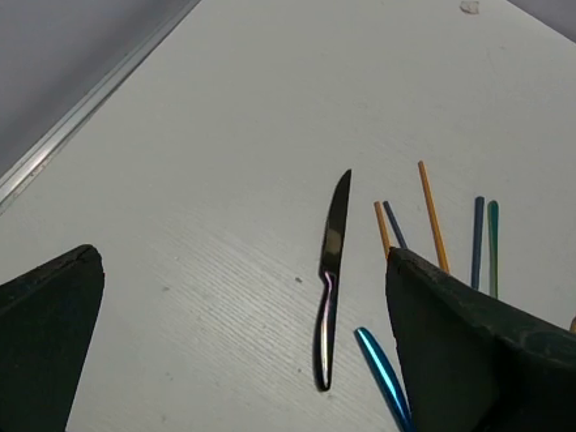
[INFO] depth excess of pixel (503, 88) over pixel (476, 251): 90 millimeters
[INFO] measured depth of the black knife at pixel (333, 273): 487 millimeters
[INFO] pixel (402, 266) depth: 133 millimeters
